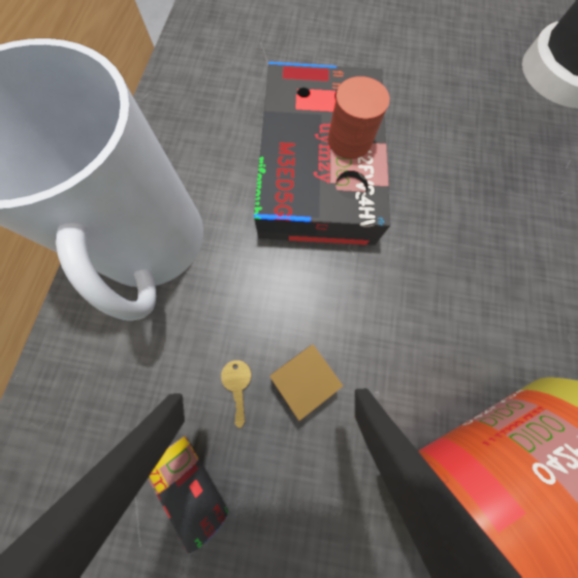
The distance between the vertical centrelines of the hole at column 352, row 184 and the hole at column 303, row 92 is 8.9cm.
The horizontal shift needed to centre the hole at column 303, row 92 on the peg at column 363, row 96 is 5.6cm.
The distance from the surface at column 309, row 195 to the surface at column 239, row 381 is 13.6cm.
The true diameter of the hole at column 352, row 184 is 2.4cm.
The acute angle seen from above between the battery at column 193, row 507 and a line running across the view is 54 degrees.
